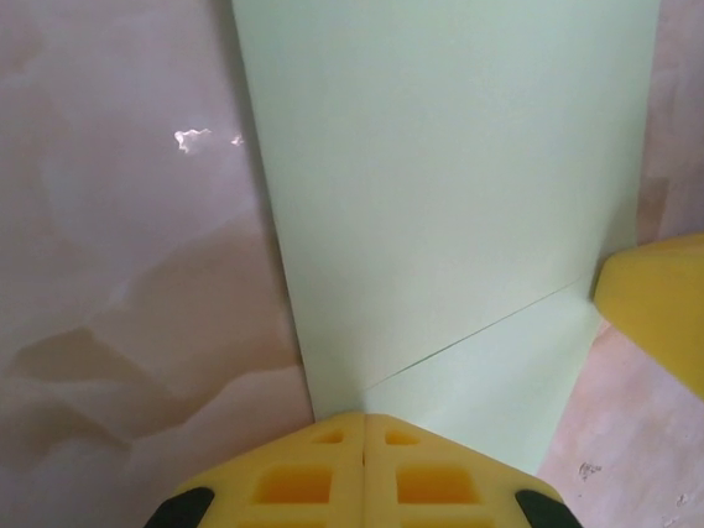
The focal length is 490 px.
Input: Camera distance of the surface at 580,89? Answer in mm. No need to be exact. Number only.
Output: 101
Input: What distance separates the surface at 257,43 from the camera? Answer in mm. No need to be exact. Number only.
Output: 67
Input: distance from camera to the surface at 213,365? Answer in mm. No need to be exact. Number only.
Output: 76
